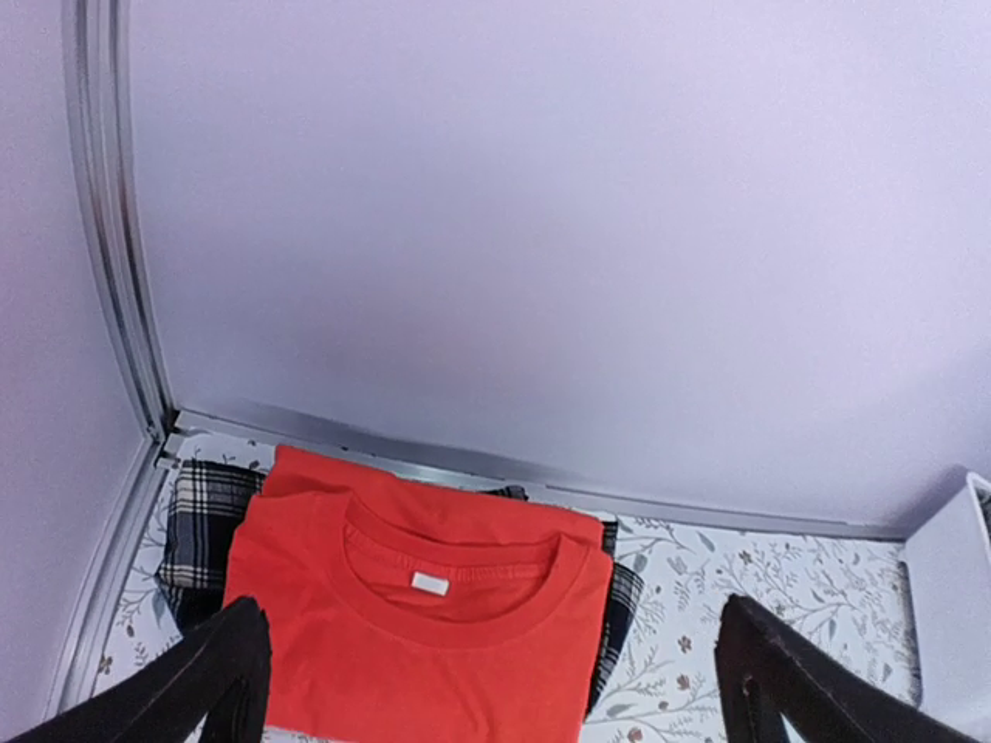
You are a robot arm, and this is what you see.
Operator: What forward advance puts the fingertips level with the plaid garment located at <208, 506>, in millimetres? Format: JSON
Robot: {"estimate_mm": 212}
Operator: From fingertips to the orange cloth located at <380, 658>, what's the distance, in millimetres? Format: JSON
Robot: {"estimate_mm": 267}
Operator: fingers to the white label located at <431, 584> how far
(in millimetres) Format: JSON
Robot: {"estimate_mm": 290}
Operator: Is the plaid garment located at <208, 506> on the gripper's right or left side? Format: JSON
Robot: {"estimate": "left"}
